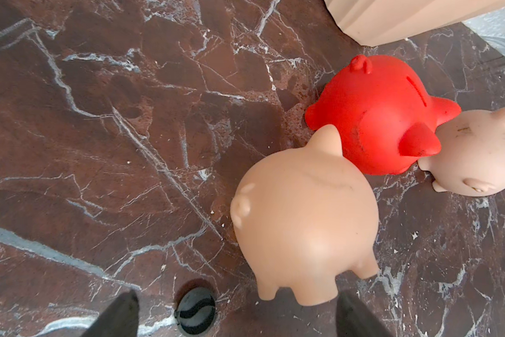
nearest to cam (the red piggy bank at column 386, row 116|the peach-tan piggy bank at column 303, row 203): The peach-tan piggy bank
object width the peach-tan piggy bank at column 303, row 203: 10.6 centimetres
